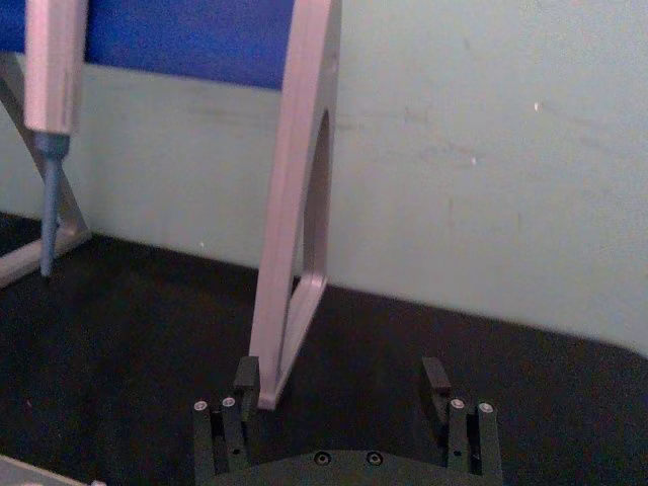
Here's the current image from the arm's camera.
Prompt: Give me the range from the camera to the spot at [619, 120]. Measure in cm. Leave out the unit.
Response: 31

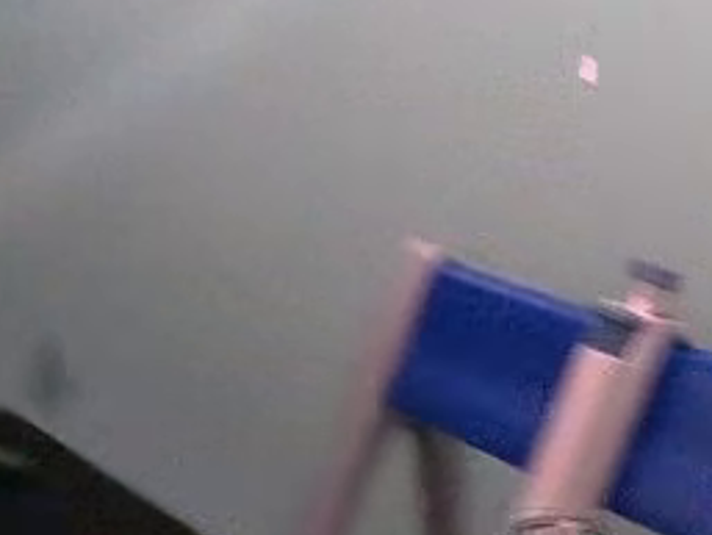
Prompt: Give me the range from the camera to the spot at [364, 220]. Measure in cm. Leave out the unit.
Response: 66

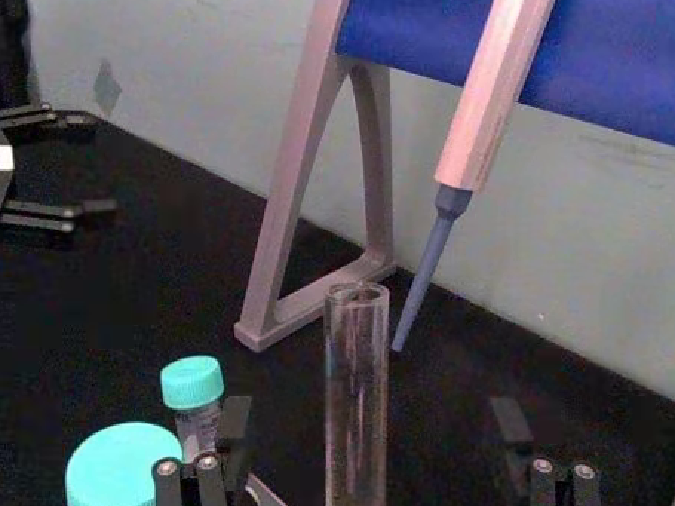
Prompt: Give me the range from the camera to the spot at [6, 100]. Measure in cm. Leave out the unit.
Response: 87

